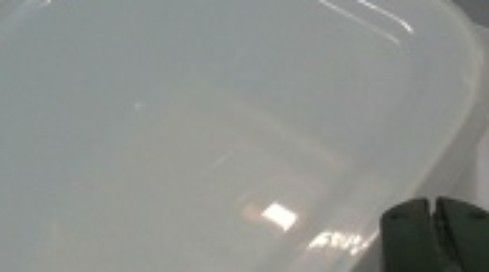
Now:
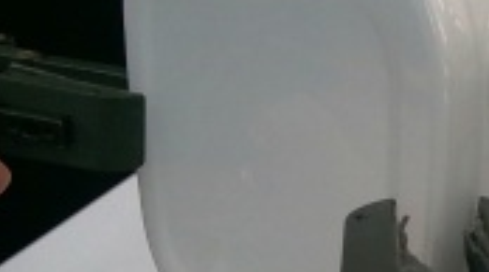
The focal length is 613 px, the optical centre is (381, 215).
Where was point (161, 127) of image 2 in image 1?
out of view
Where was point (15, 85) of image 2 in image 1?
moved
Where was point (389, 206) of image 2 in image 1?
moved
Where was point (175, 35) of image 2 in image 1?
out of view
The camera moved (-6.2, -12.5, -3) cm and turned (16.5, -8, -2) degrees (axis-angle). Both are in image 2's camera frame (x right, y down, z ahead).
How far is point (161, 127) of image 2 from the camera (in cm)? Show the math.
In image 1: out of view, so can't triangulate
Depth: about 19.0 cm
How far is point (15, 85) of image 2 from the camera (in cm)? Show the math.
In image 1: it moved, so can't triangulate
Depth: about 17.5 cm
